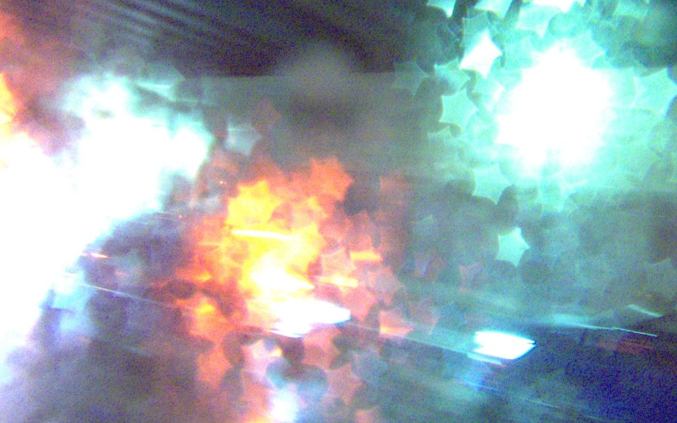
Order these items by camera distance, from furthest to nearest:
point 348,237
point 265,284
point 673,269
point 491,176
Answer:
point 348,237 → point 491,176 → point 673,269 → point 265,284

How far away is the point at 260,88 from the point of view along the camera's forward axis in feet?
49.3

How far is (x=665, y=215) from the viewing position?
956cm

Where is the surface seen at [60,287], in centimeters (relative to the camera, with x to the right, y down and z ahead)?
(-391, 104, 837)

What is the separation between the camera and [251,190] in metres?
14.9

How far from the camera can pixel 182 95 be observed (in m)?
16.7

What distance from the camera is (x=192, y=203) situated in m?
16.2

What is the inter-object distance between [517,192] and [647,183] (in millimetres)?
2200

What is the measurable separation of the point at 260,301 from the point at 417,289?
6163mm

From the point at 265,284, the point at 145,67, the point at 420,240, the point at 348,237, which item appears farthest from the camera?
the point at 145,67

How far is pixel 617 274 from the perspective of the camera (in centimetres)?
988

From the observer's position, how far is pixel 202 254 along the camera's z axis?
6.93 metres

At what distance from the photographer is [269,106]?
48.7 ft

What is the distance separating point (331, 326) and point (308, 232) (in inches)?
278

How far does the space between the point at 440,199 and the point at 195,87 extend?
321 inches

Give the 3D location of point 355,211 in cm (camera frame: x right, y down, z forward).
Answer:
(37, 1, 1306)

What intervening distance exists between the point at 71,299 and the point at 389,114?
7.36 metres

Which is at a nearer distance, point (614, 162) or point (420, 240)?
point (614, 162)

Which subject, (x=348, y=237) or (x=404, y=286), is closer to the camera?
(x=404, y=286)

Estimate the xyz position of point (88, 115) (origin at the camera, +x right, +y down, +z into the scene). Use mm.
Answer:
(-8069, -2974, 19338)

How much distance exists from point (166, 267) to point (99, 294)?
214cm

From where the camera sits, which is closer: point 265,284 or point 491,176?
point 265,284

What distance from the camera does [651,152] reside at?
9765mm
